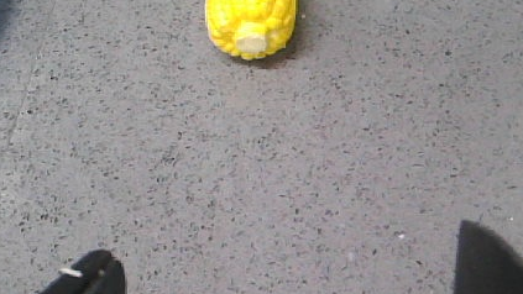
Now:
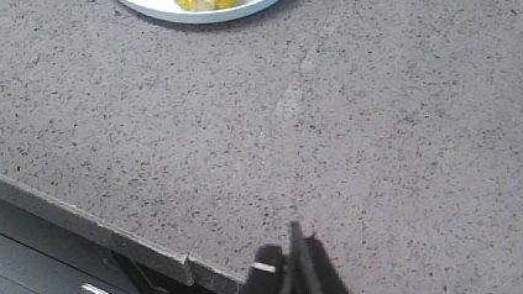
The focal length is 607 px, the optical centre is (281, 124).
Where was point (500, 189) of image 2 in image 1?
[296, 205]
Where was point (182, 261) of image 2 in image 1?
out of view
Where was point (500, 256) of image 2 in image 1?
[318, 292]
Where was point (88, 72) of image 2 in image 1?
out of view
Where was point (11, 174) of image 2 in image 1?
out of view
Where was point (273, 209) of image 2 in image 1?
out of view
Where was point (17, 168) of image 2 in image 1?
out of view
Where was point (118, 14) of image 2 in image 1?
out of view
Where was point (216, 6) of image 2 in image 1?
out of view
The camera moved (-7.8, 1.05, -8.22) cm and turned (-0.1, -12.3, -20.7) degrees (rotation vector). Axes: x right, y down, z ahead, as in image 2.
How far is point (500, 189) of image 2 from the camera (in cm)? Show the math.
In image 1: (296, 205)
Lens distortion: small
With the camera's turn undone = (296, 205) rotated by (0.1, 12.3, 20.7) degrees = (396, 230)
Disparity in x = 396 - 500 = -104 px
Pixels from centre = 396 - 281 = 115 px
Depth = (focal length * move right - pixels from centre * move ahead) / disparity = (607 * (-7.8) - 115 * (-8.22)) / (-104) = (-4734.6 - (-945.3)) / (-104) = -3789.3 / (-104) = 36.4 cm
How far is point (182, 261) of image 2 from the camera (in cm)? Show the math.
In image 1: out of view, so can't triangulate
Depth by eye ~ 34.2 cm
